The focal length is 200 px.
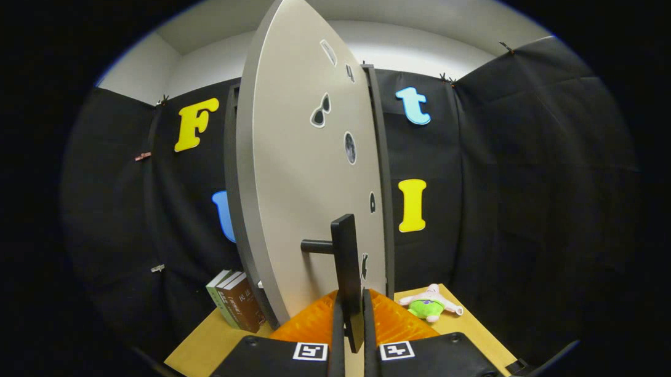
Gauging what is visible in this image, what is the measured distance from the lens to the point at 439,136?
102.7 centimetres

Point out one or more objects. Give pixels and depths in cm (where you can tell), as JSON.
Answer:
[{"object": "plush toy", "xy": [427, 304], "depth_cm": 58.4}, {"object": "plain white ceiling", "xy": [386, 13]}, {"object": "cabinet door", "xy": [300, 179]}, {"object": "lone wooden counter", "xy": [201, 345]}]

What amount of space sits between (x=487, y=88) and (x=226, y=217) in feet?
4.954

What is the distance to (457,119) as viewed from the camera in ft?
3.353

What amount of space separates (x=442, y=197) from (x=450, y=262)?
508mm

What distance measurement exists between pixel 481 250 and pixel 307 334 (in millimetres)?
1249

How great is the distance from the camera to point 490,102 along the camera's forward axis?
2.448 ft

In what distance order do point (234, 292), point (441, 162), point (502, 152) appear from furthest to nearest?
point (441, 162), point (502, 152), point (234, 292)

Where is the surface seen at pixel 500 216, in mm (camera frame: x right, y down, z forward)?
(838, 145, 769)

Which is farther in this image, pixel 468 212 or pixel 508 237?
pixel 468 212

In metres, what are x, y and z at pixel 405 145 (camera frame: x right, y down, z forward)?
(0.372, -0.275, 1.030)

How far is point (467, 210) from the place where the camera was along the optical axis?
3.358ft

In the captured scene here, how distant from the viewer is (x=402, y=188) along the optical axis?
1028 mm

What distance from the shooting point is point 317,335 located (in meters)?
0.069

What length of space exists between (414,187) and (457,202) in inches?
12.33

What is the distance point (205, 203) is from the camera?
80.7 cm

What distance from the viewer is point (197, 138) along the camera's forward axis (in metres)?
0.802

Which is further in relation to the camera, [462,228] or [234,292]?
[462,228]
